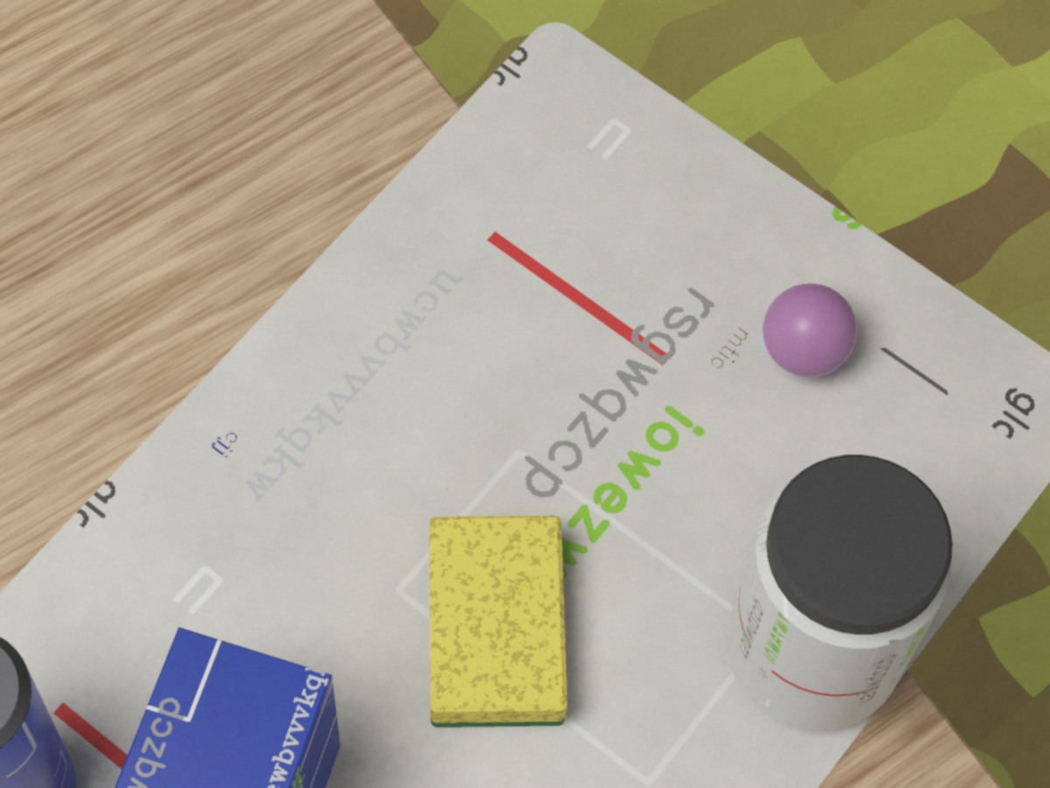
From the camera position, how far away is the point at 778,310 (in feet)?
3.56

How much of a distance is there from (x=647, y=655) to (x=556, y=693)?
0.06 m

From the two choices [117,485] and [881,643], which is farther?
[117,485]

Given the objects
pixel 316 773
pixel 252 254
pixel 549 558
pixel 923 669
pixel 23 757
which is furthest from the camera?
pixel 923 669

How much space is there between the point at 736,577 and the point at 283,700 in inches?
9.17

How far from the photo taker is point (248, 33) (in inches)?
46.44

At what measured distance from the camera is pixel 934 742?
1039mm

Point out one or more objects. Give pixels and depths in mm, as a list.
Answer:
- sponge (497, 622): 1028 mm
- ball (809, 330): 1075 mm

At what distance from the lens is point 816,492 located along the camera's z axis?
3.087 feet

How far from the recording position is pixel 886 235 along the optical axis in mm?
1919

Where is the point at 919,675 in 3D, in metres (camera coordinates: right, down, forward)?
(0.289, 0.206, 1.764)

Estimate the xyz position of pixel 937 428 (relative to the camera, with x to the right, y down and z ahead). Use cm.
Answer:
(18.9, 1.6, 110.1)

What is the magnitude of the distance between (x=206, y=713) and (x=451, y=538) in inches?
6.18

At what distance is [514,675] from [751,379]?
0.19m

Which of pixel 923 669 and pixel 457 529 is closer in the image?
pixel 457 529

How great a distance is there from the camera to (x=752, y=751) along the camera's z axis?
1.03m

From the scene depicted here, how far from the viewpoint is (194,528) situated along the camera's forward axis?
106.8cm

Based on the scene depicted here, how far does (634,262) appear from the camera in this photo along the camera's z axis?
113.2cm
